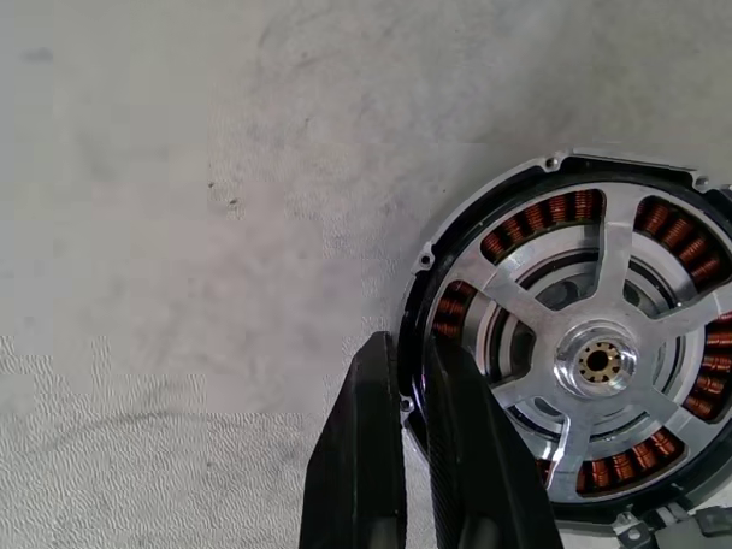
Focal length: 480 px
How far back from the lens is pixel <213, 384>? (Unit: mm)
About 130 millimetres.
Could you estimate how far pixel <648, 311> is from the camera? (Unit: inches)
4.0 inches or so.
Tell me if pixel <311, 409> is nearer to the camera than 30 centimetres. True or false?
true
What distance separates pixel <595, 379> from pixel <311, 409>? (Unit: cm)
7.5 centimetres
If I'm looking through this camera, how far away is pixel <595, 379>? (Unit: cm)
I'd say 9.7 centimetres.
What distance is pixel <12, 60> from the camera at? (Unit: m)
Approximately 0.120 metres.
